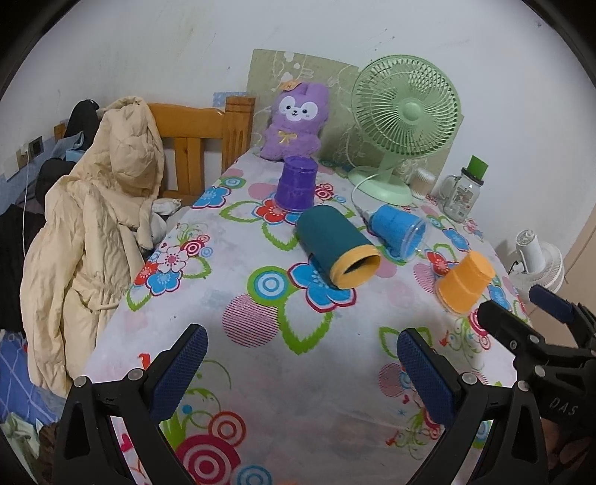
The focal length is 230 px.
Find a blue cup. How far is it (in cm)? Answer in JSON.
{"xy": [398, 229], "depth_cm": 31.1}
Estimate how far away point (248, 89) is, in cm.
46.8
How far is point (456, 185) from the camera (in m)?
0.474
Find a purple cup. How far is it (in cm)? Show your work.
Location: (296, 182)
Edges: (278, 181), (315, 186)
Size in the image = √((315 - 278)² + (186 - 181)²) = 37 px
Actual size ≈ 5.8 cm
Distance = focal length · actual size / size in the image = 230 · 5.8 / 37 = 36.1 cm
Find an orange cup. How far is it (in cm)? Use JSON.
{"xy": [465, 281], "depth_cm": 24.7}
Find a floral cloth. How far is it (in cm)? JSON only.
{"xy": [260, 335], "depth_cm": 20.9}
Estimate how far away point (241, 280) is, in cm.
25.1
